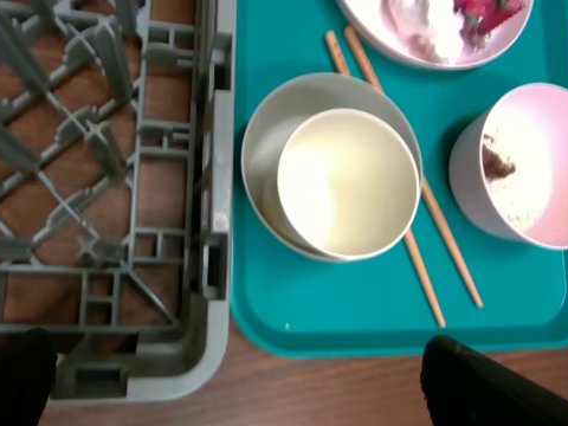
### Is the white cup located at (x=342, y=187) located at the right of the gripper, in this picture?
Yes.

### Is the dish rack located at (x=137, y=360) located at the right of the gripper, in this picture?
No.

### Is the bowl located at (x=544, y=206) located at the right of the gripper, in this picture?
Yes.

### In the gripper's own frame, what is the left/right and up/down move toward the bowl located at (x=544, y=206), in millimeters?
Go 242 mm right and 55 mm down.

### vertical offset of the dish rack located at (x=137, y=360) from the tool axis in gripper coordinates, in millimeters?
You'd move 70 mm down.

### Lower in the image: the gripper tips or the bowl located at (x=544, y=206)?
In the image, the gripper tips appear lower than the bowl located at (x=544, y=206).

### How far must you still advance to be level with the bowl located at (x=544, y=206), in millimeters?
It's 204 mm.

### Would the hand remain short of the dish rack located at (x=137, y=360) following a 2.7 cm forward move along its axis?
Yes.

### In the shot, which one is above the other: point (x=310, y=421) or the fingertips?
In the shot, the fingertips are above point (x=310, y=421).

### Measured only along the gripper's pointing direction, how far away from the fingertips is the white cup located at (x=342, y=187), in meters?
0.11 m or so.

